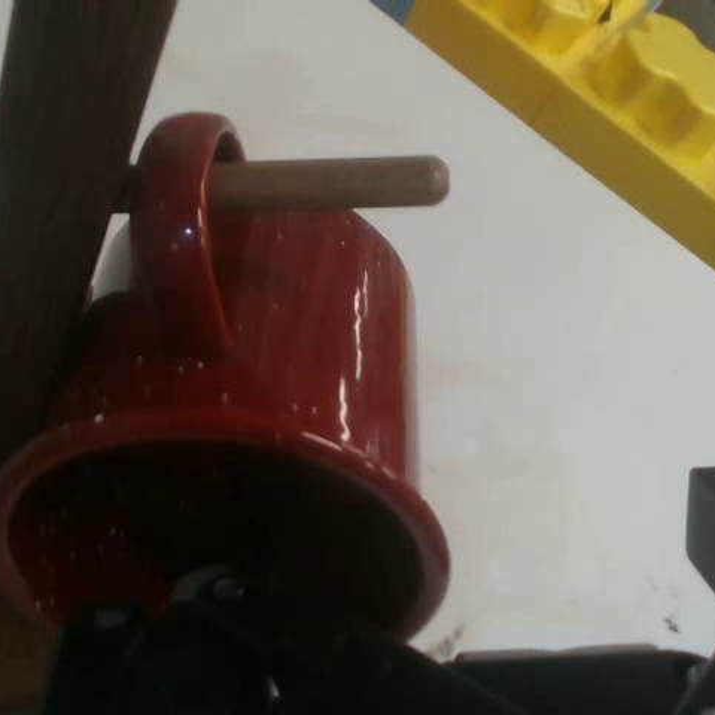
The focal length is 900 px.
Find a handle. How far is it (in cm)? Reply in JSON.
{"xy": [173, 261], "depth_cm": 16.6}
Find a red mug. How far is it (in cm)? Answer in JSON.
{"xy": [233, 428], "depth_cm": 16.4}
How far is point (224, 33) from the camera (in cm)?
46.9
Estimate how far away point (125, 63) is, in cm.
14.1
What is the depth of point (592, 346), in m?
0.431
